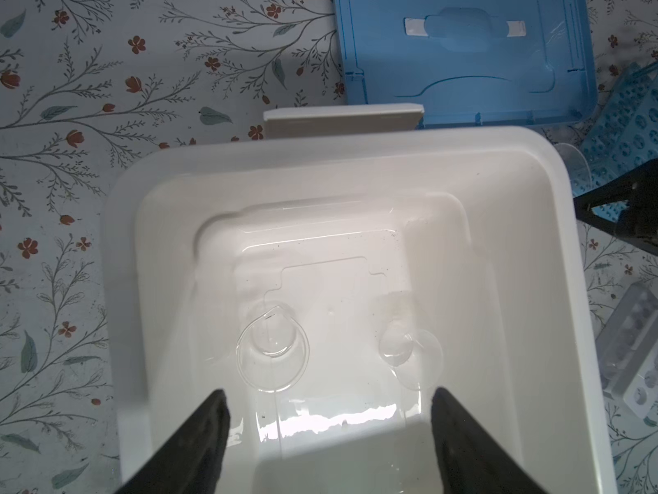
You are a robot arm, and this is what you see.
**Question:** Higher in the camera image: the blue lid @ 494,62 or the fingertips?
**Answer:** the blue lid @ 494,62

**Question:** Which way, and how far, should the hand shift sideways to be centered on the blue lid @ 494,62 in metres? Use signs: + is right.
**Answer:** +0.212

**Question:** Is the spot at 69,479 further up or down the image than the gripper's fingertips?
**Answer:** down

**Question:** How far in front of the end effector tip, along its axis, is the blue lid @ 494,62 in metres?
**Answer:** 0.343

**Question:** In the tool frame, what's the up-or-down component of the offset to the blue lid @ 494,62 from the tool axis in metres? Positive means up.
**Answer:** +0.125

